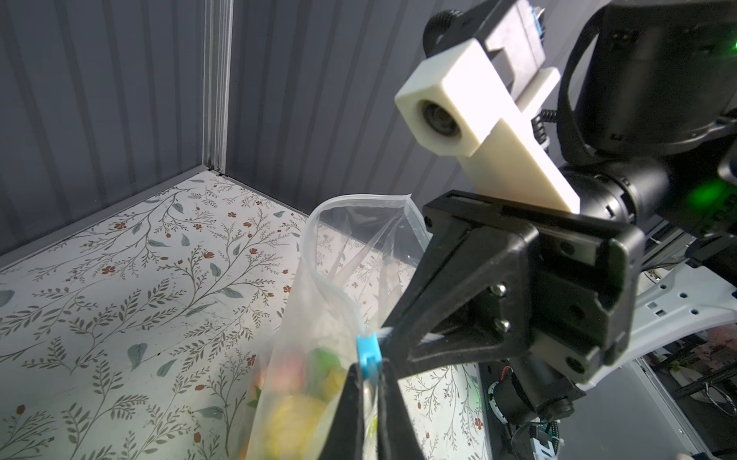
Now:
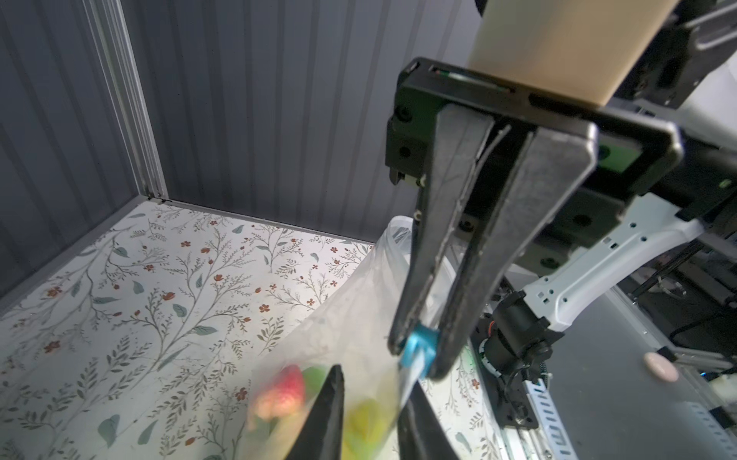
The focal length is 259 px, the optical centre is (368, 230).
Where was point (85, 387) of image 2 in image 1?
[125, 311]
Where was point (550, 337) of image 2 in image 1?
[572, 395]
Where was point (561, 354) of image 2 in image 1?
[580, 425]
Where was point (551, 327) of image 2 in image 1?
[575, 385]
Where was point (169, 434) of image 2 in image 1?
[184, 375]
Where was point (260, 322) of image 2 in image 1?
[281, 300]
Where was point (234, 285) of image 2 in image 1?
[265, 261]
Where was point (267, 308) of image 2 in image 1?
[290, 290]
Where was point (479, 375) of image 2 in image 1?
[484, 416]
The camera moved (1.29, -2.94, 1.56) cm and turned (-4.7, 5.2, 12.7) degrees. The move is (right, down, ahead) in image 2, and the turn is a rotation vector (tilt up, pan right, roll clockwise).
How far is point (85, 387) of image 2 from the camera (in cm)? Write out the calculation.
Same point in image 1: (125, 311)
Lens distortion: small, but non-square pixels can throw off triangulation
Depth ≈ 31.2 cm
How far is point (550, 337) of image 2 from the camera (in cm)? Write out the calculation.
Same point in image 1: (572, 395)
Lens distortion: small, but non-square pixels can throw off triangulation
Depth ≈ 37.5 cm
